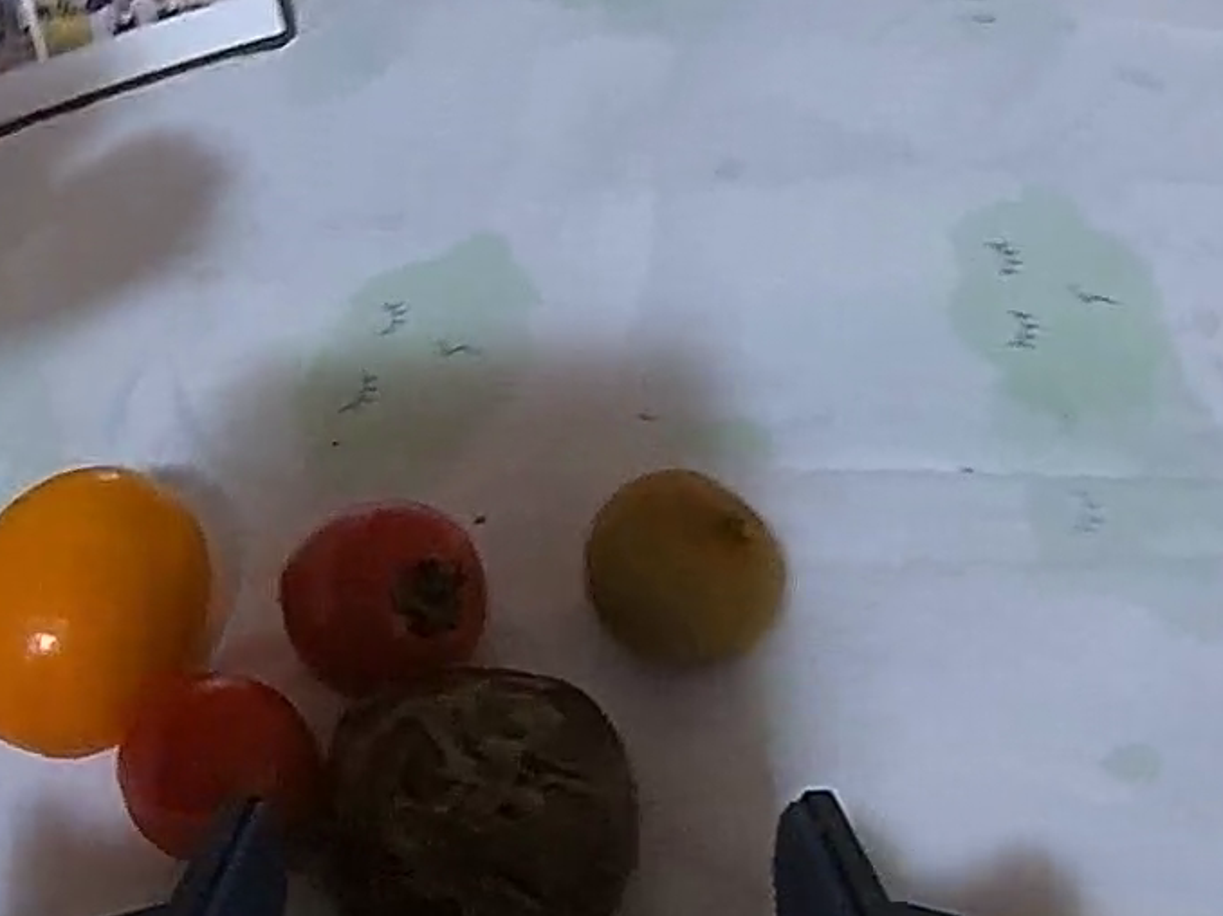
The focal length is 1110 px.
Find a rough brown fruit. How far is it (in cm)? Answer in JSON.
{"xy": [487, 819], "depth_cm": 12.0}
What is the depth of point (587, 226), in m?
0.229
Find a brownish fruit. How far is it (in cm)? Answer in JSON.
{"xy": [677, 558], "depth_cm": 14.3}
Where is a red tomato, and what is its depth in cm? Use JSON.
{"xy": [206, 745], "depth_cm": 13.2}
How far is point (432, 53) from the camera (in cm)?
30.3
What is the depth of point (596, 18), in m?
0.302
